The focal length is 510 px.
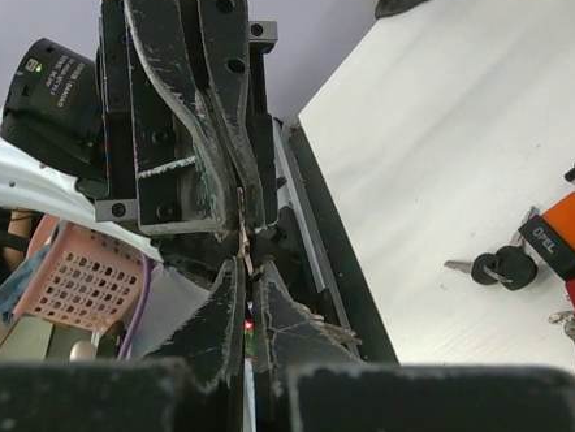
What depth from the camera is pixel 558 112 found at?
377 millimetres

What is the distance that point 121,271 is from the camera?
2.756ft

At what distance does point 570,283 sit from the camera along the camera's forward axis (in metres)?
0.293

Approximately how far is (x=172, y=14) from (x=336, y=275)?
34.7 cm

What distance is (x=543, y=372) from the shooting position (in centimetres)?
3.6

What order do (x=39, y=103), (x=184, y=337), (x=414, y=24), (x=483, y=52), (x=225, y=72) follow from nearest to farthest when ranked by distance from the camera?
(x=184, y=337) → (x=225, y=72) → (x=39, y=103) → (x=483, y=52) → (x=414, y=24)

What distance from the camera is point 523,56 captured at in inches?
16.91

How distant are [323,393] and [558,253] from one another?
0.312m

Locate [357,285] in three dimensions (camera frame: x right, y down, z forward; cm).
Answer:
(6.3, 6.3, 46.8)

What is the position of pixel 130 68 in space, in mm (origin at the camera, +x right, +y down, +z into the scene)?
(-63, -59, 200)

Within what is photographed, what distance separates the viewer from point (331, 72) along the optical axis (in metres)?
0.748

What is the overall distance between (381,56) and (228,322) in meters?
0.569

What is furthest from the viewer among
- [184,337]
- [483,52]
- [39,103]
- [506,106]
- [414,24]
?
[414,24]

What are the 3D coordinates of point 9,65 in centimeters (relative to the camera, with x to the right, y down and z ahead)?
(-37.5, -20.3, 65.8)

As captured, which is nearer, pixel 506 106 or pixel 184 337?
pixel 184 337

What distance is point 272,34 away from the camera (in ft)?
0.763

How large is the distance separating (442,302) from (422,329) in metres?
0.026

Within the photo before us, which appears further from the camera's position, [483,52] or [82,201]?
[483,52]

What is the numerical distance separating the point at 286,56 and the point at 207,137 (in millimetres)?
600

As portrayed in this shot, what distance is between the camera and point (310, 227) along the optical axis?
1.843 feet

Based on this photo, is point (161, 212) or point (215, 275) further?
point (215, 275)

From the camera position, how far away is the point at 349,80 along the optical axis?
2.126ft

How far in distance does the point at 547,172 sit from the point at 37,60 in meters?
0.335
